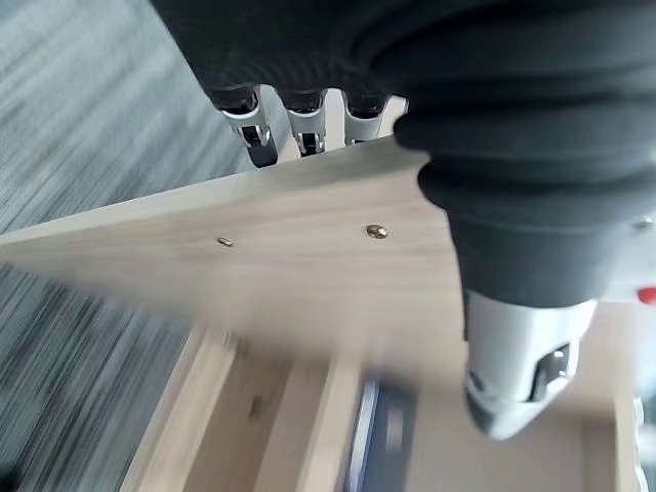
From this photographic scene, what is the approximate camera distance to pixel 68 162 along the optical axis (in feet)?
1.966

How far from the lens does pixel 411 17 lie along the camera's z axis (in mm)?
48

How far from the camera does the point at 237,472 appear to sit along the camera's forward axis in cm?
60.1

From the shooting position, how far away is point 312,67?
7.0cm

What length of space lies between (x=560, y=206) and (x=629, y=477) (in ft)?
1.370

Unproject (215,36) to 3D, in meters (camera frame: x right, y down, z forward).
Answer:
(-0.025, -0.047, 0.066)

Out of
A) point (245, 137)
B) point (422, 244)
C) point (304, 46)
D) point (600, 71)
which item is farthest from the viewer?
point (245, 137)

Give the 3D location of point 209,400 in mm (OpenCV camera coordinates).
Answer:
(-244, 267, 628)

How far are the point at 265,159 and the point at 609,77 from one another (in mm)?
133

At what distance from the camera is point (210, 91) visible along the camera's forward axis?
0.329ft

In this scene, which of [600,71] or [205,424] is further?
[205,424]

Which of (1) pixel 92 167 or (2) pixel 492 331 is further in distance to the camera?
(1) pixel 92 167

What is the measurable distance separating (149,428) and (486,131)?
2.526 ft

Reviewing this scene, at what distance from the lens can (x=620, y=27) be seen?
0.038 metres

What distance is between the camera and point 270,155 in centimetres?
15.4

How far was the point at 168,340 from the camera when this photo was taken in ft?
2.468

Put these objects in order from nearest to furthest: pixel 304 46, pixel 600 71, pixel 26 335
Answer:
pixel 600 71 < pixel 304 46 < pixel 26 335

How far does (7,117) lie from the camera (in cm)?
54.8

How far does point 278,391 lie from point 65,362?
1.294 ft

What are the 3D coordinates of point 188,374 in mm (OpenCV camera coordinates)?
(-279, 211, 611)

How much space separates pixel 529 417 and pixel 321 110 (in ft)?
0.406

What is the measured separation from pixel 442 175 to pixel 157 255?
199 millimetres

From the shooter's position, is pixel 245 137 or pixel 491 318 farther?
pixel 245 137
